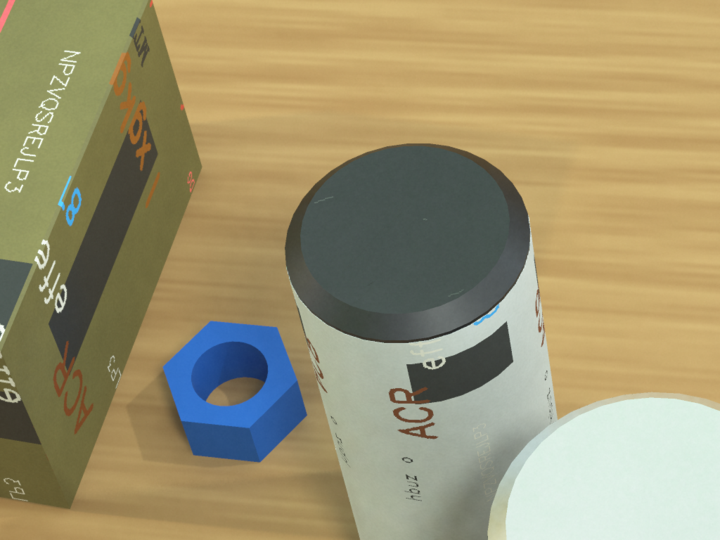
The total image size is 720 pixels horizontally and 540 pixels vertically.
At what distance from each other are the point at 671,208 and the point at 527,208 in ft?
0.13

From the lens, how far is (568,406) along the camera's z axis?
0.68m

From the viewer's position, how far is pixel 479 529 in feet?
1.96

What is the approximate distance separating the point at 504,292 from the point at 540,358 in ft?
0.13

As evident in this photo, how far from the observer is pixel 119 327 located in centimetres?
69.4

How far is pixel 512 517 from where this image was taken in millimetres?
515

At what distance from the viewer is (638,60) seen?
2.435ft

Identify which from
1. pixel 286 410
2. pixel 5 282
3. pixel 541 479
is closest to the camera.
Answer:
pixel 541 479

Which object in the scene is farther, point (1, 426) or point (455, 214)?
point (1, 426)

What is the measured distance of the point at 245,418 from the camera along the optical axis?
666 millimetres

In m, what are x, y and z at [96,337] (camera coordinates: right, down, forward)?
(-0.069, 0.018, 0.678)

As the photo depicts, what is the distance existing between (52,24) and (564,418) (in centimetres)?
21.6

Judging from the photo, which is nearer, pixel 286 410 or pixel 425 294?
pixel 425 294

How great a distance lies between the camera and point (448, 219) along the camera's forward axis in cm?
54.7

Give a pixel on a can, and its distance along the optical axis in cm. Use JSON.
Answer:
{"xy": [422, 334], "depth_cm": 53.4}

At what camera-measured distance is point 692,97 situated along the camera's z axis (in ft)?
2.40

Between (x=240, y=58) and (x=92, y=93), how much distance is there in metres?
0.11

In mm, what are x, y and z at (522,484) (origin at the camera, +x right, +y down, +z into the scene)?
(33, 43, 519)
